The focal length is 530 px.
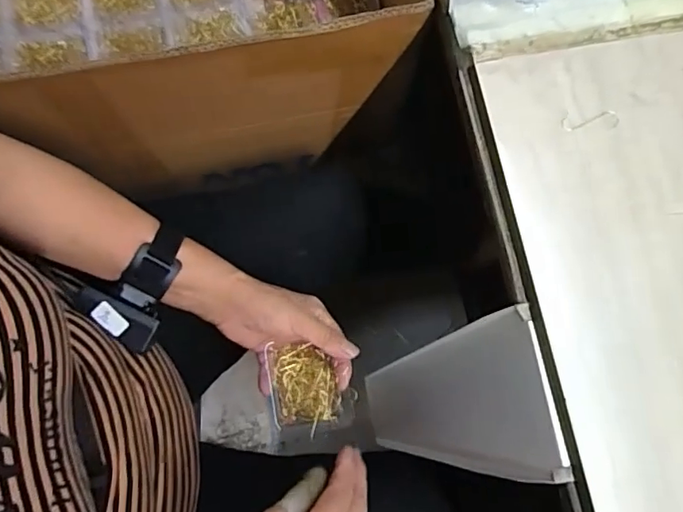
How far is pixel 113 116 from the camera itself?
1.564ft

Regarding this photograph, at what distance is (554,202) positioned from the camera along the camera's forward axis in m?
0.383

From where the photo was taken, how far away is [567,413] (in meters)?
0.354

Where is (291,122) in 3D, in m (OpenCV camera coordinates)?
(-0.053, -0.143, 0.570)

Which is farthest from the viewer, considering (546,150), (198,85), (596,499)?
(198,85)

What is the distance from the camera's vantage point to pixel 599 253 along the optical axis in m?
0.375

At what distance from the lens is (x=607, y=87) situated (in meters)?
0.394

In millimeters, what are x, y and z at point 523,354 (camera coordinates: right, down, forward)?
(128, 70, 372)

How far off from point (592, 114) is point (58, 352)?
39.1 centimetres

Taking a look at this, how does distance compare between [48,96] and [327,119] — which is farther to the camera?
[327,119]

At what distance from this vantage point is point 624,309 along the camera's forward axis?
0.367 m

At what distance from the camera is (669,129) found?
1.277 ft

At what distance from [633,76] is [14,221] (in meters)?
0.471

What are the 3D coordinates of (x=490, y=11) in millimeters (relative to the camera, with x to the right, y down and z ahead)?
(114, -187, 406)

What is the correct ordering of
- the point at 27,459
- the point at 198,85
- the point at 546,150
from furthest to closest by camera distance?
the point at 198,85, the point at 546,150, the point at 27,459

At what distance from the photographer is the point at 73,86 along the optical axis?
0.417 m

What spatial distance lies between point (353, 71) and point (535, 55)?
0.538 ft

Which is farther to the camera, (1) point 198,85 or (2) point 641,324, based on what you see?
(1) point 198,85

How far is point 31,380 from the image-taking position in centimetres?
27.9

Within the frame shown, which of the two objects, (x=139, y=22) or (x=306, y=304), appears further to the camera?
(x=139, y=22)

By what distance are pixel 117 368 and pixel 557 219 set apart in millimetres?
353

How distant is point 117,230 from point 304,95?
0.220 meters

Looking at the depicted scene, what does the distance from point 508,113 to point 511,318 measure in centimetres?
15.1
